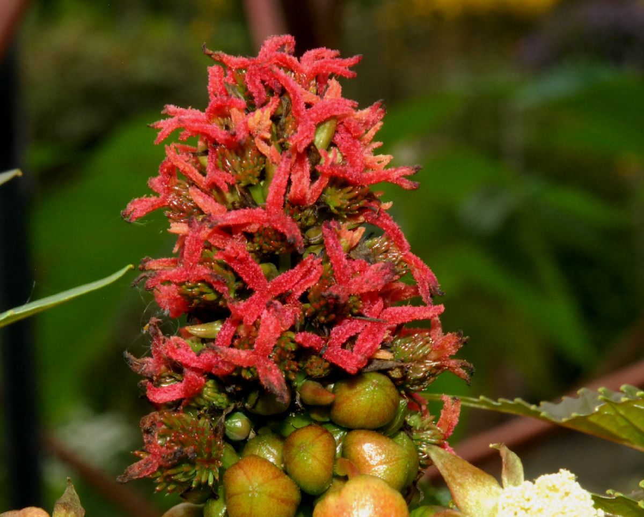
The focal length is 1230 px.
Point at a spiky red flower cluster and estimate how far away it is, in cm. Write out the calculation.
Position in the image: (284, 235)
Opposite edges: (261, 49), (287, 403)
Size in the image = sqrt((287 - 261)**2 + (403 - 49)**2) = 355 px
Real size ~ 4.8 cm
Distance = focal length * real size / size in the image = 1230 * 4.8 / 355 = 16.6 cm
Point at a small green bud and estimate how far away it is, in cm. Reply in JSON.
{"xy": [409, 455], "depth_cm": 16.0}
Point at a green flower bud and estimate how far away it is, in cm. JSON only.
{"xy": [310, 458], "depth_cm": 15.5}
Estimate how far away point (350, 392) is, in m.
0.159
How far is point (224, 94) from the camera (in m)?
0.171
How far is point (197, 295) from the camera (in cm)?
16.3
